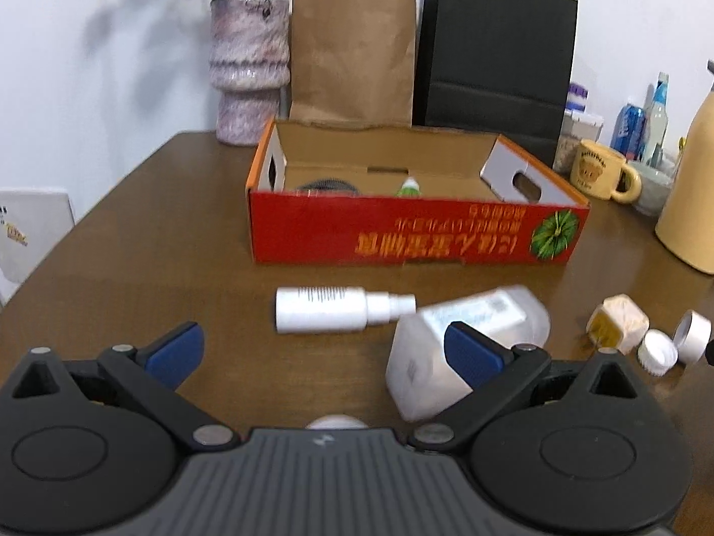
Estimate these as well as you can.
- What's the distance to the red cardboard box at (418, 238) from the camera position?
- 31.4 cm.
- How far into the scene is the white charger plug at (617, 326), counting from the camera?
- 21.9 cm.
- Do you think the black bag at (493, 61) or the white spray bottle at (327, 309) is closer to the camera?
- The white spray bottle.
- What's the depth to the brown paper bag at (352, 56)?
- 56.1 cm.
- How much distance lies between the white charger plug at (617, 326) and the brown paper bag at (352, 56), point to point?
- 52.6 cm.
